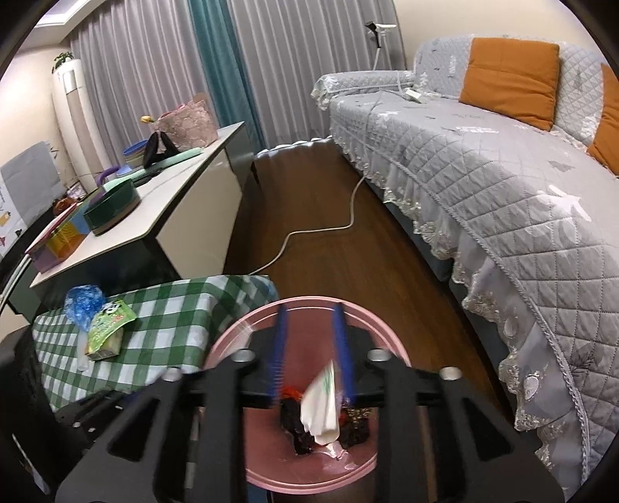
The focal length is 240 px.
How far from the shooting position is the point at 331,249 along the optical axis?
0.817m

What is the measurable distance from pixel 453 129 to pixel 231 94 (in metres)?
1.860

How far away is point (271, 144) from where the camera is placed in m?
1.999

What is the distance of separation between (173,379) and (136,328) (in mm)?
321

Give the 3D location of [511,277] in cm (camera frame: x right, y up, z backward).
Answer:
(30.9, -3.5, -26.4)

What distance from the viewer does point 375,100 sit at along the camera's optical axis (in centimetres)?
88.2

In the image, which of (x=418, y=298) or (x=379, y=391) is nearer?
(x=379, y=391)

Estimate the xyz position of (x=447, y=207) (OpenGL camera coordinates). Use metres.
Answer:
(0.281, 0.096, -0.420)

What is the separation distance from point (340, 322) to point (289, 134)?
2182 millimetres

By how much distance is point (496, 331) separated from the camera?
32.9 cm

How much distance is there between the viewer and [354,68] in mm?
1581

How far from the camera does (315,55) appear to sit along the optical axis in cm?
148.6

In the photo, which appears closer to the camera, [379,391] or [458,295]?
[379,391]

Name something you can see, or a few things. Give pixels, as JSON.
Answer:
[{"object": "crumpled white paper cup", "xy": [320, 406]}]

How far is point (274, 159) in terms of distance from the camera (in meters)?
1.794

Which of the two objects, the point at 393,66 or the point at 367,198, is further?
the point at 393,66

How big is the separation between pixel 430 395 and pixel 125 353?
1.225ft

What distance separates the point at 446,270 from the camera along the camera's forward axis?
0.521 m
